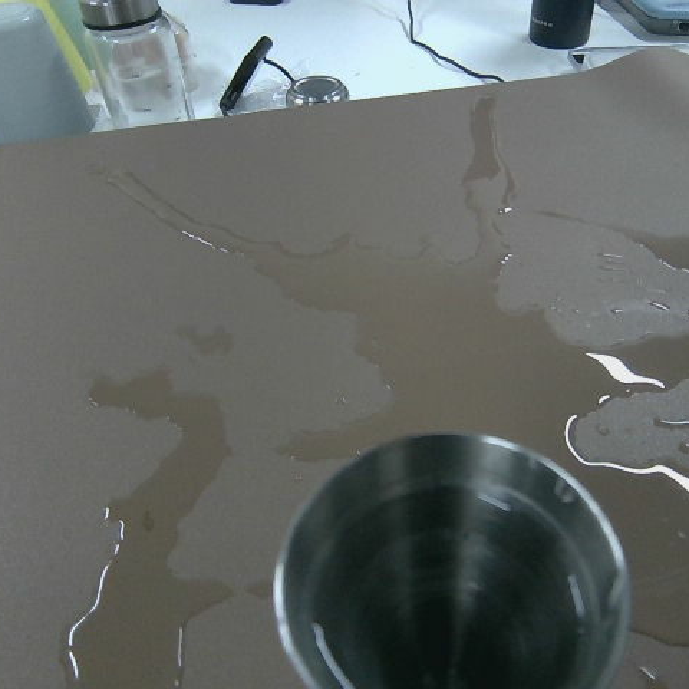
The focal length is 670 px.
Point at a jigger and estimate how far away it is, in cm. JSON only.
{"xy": [451, 567], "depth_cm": 11.8}
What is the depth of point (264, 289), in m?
0.317
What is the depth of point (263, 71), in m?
0.735
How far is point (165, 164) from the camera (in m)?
0.403
